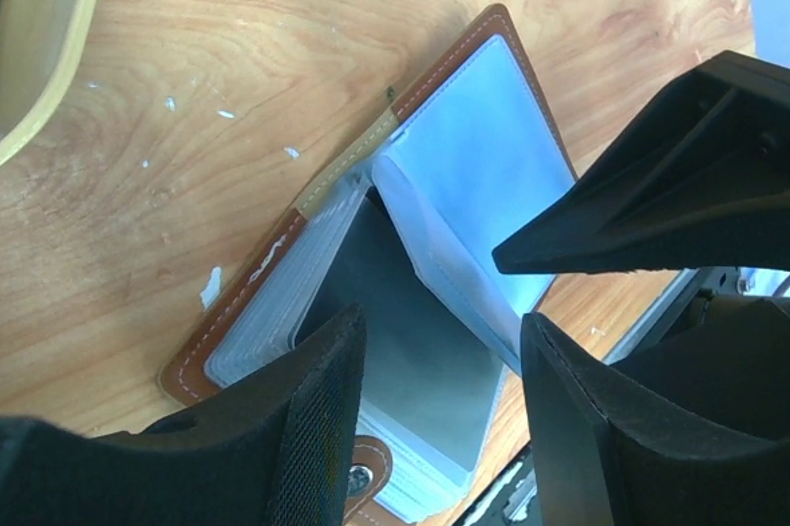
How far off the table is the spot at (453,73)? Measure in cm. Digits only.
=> 2.3
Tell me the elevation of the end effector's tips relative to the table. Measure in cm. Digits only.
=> 4.2
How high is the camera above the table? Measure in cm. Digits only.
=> 14.3
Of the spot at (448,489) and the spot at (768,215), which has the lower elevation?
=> spot at (448,489)
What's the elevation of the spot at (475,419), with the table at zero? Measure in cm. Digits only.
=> 2.3
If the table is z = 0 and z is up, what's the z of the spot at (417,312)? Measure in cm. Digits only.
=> 1.7
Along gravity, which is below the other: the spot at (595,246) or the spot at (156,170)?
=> spot at (156,170)
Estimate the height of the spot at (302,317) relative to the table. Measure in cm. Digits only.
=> 1.6
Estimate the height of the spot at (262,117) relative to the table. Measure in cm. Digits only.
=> 0.0
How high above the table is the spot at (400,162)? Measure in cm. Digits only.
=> 1.8
